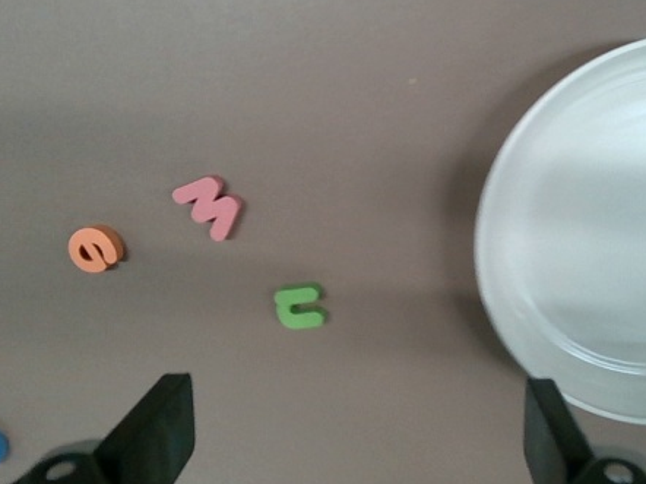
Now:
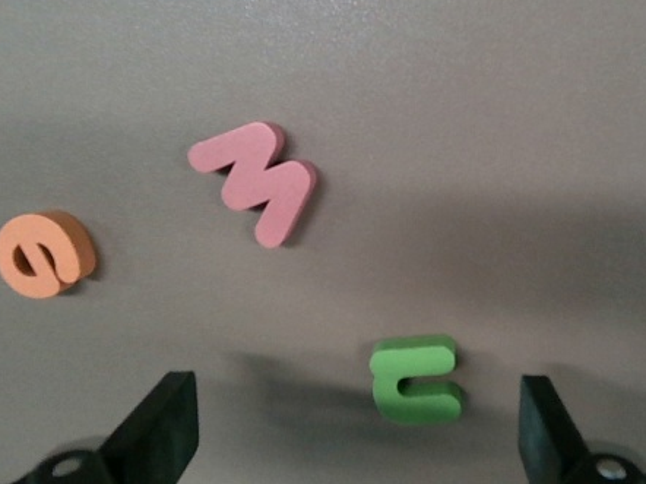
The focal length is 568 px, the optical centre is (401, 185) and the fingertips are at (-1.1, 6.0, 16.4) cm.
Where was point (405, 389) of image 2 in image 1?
[293, 310]
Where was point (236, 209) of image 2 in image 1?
[199, 222]
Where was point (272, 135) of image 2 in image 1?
[216, 184]
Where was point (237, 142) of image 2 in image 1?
[197, 187]
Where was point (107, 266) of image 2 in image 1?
[130, 254]
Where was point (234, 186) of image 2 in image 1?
[197, 210]
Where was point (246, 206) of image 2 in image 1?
[204, 220]
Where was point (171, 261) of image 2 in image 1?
[165, 249]
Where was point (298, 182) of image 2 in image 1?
[231, 207]
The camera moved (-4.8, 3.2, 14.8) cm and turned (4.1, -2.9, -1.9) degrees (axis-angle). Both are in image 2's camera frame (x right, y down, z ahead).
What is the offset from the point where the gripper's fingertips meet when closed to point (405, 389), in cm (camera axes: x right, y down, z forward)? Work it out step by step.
Same point in image 1: (293, 310)
Lens distortion: small
With the camera's turn undone = (293, 310) rotated by (-4.1, 2.9, 1.9) degrees = (316, 349)
Shift in x = 316 − 405 = -89 px
Pixels from centre = 316 − 401 = -85 px
Depth = (focal length × move right − pixels from centre × move ahead) ÷ shift = (568 × (-4.8) − (-85) × 14.8) ÷ (-89) = (-2726.4 − (-1258)) ÷ (-89) = -1468.4 ÷ (-89) = 16.5 cm
Right of the camera = (x − centre x) × depth ÷ focal length = (405 − 401) × 16.5 ÷ 568 = 0.1 cm
Down from the camera = (y − centre y) × depth ÷ focal length = (389 − 185) × 16.5 ÷ 568 = 5.9 cm
Offset = (right, down, depth) − fingertips = (0.1, 5.9, 16.5) − (-1.1, 6.0, 16.4) = (1.2, -0.1, 0.1) cm
If I closed now, would that point be between the fingertips? yes
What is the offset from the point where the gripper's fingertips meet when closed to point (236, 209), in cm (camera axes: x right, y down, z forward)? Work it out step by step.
Same point in image 1: (199, 222)
Lens distortion: small
With the camera's turn undone = (199, 222) rotated by (-4.1, 2.9, 1.9) degrees = (228, 256)
Shift in y = 256 − 209 = 47 px
Pixels from centre = 256 − 185 = 71 px
Depth = (focal length × move down − pixels from centre × move ahead) ÷ shift = (568 × 3.2 − 71 × 14.8) ÷ 47 = (1817.6 − 1050.8) ÷ 47 = 766.8 ÷ 47 = 16.3 cm
Right of the camera = (x − centre x) × depth ÷ focal length = (236 − 401) × 16.3 ÷ 568 = -4.7 cm
Down from the camera = (y − centre y) × depth ÷ focal length = (209 − 185) × 16.3 ÷ 568 = 0.7 cm
Offset = (right, down, depth) − fingertips = (-4.7, 0.7, 16.3) − (-1.1, 6.0, 16.4) = (-3.6, -5.3, -0.1) cm
If I closed now, would that point be between the fingertips? no
